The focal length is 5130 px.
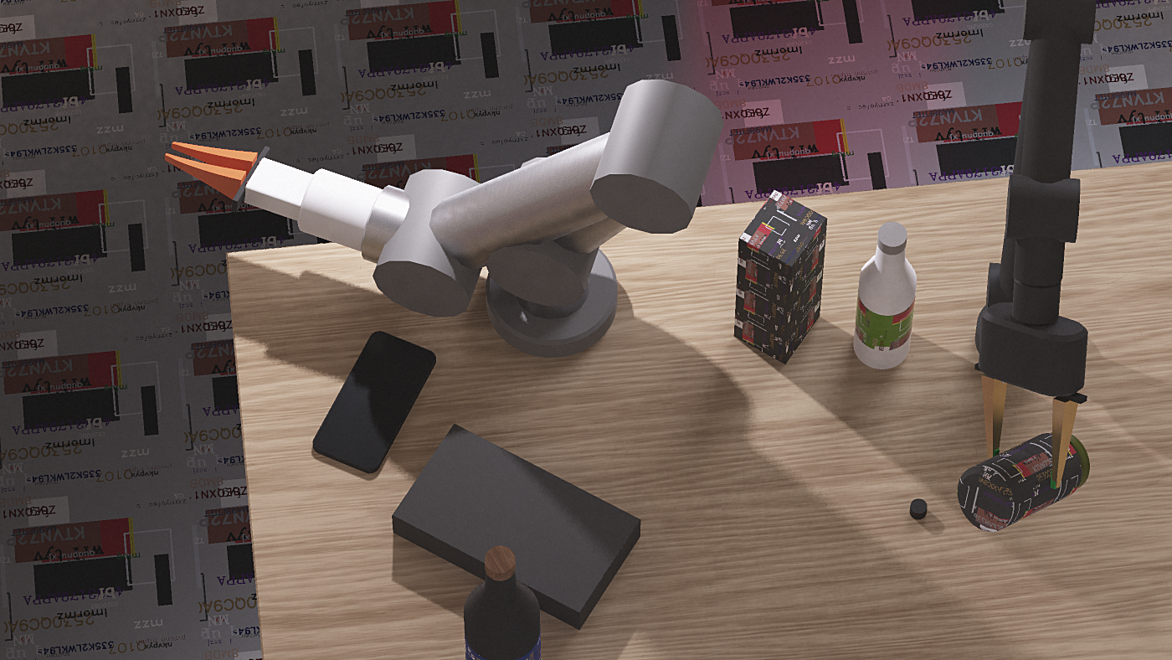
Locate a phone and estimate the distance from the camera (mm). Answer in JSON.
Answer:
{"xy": [374, 402], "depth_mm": 5424}

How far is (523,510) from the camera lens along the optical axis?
5.325 meters

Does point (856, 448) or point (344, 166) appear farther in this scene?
point (344, 166)

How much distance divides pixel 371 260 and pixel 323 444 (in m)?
0.201

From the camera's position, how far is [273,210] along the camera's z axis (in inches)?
213.55

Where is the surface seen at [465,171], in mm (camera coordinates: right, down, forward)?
(-156, -206, 6669)

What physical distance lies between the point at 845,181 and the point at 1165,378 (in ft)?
4.162

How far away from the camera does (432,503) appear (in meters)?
5.329

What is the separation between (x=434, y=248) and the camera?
5347 millimetres

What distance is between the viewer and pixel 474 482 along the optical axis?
5.342 meters

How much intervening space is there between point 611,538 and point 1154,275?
675mm

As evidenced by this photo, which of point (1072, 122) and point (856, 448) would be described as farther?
point (856, 448)

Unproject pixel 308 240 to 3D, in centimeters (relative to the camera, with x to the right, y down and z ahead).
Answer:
(-35.8, -11.5, 661.8)

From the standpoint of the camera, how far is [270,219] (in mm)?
6634

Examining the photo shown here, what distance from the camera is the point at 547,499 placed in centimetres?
533.2

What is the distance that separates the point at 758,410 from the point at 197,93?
1525mm

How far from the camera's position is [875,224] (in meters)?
5.541

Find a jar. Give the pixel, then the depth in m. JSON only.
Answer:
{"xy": [1019, 482], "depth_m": 4.942}
